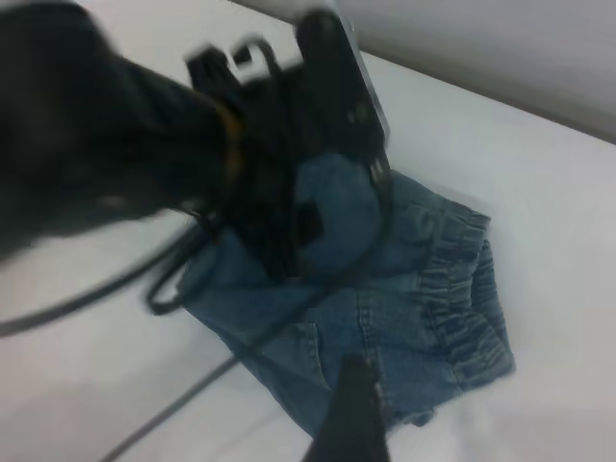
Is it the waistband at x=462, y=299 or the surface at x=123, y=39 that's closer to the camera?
That would be the waistband at x=462, y=299.
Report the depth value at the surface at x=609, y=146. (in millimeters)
Roughly 546 mm.
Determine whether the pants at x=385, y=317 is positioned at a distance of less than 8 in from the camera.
No.
